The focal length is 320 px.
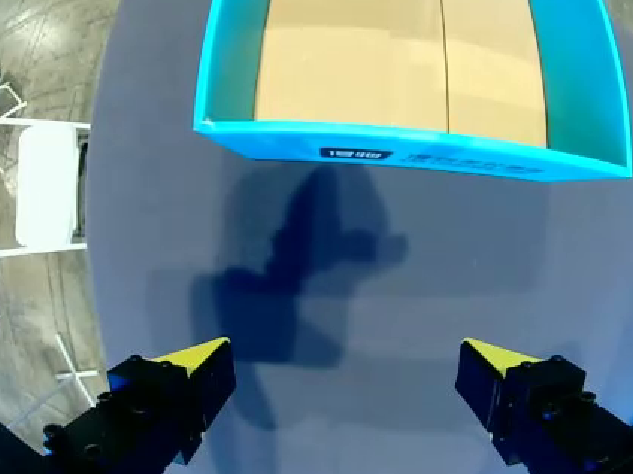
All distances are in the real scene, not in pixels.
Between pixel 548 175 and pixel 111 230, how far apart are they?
20.01 inches

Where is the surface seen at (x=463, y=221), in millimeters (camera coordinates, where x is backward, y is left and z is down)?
(-325, -164, -17)

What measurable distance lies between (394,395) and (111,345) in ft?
1.29

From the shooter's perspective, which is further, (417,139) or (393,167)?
(393,167)

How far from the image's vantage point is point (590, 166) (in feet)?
0.58

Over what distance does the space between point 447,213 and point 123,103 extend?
41.5 centimetres

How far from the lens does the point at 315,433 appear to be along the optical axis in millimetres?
366

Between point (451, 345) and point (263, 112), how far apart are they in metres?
0.35

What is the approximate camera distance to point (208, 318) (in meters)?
0.35

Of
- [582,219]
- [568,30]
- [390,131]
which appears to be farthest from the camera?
[582,219]

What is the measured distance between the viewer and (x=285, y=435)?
36.8 centimetres

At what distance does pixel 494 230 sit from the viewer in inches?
12.81

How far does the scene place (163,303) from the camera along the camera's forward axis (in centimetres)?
34.8

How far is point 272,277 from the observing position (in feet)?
1.11

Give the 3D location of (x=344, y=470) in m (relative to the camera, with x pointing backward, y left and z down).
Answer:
(-0.375, -0.031, 0.349)

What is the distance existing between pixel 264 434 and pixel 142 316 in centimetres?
22.4

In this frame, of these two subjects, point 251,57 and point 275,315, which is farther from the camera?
point 275,315

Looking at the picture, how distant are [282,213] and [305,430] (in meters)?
0.28

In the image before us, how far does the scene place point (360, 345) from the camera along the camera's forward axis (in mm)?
347

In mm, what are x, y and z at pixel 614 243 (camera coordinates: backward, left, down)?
(-322, -452, 16)

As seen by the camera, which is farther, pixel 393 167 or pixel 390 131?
pixel 393 167

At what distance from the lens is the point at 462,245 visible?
329mm

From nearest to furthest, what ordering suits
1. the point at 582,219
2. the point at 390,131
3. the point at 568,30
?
the point at 390,131 → the point at 568,30 → the point at 582,219
